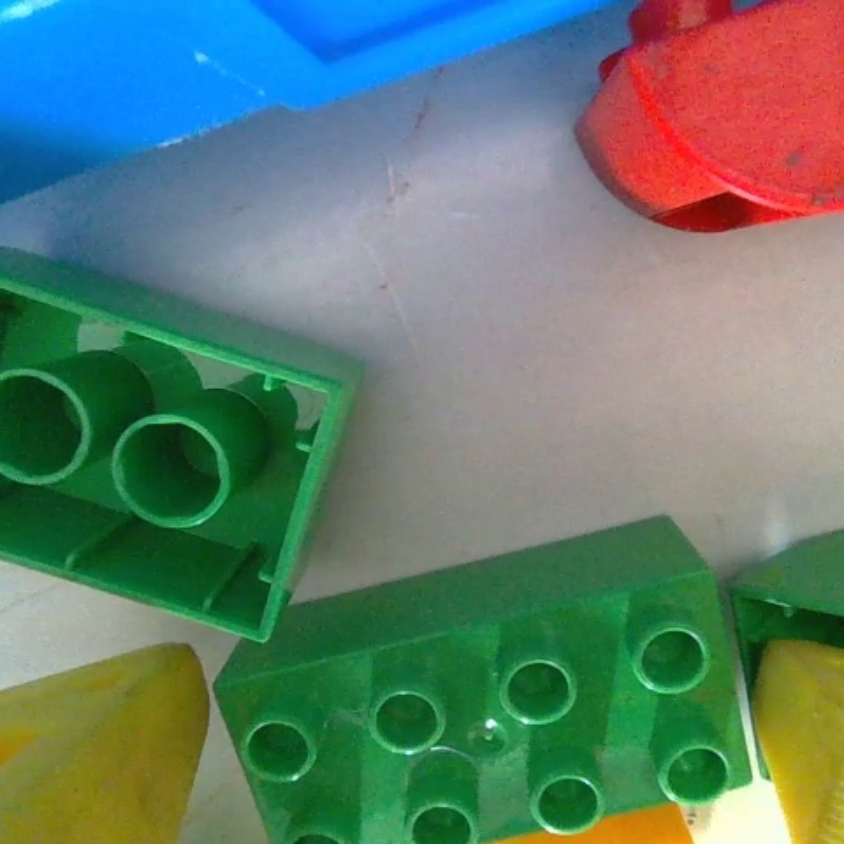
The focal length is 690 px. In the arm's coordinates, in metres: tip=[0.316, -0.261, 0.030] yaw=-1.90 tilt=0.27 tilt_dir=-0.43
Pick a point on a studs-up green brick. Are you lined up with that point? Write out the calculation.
Studs-up green brick: pixel (486, 695)
Spot straight below the gripper: (480, 678)
Offset right in the picture ≈ 0.000 m
Offset up in the picture ≈ 0.003 m
Picture right, in the arm's axes = (cos(yaw), sin(yaw)) = (cos(-1.90), sin(-1.90)) = (-0.323, -0.946)
Picture up, in the arm's axes = (-sin(yaw), cos(yaw)) = (0.946, -0.323)
Move = offset right × picture right + offset up × picture up = 0.000 × (-0.323, -0.946) + 0.003 × (0.946, -0.323) = (0.003, -0.001) m
Target = tip + move = (0.316, -0.261) + (0.003, -0.001) = (0.319, -0.262) m
Length of the move = √(0.003² + (-0.001)²) = 0.003 m
Lined up (within 0.02 m)? 0.003 < 0.02, so yes
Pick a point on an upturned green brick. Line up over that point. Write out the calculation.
Upturned green brick: pixel (116, 449)
Spot straight below the gripper: (480, 678)
Offset right in the picture ≈ -0.039 m
Offset up in the picture ≈ 0.035 m
Picture right, in the arm's axes = (cos(yaw), sin(yaw)) = (cos(-1.90), sin(-1.90)) = (-0.323, -0.946)
Picture up, in the arm's axes = (-sin(yaw), cos(yaw)) = (0.946, -0.323)
Move = offset right × picture right + offset up × picture up = -0.039 × (-0.323, -0.946) + 0.035 × (0.946, -0.323) = (0.046, 0.026) m
Target = tip + move = (0.316, -0.261) + (0.046, 0.026) = (0.362, -0.235) m
Length of the move = √(0.046² + 0.026²) = 0.053 m
Lined up already (within 0.02 m)? 0.053 ≥ 0.02, so no
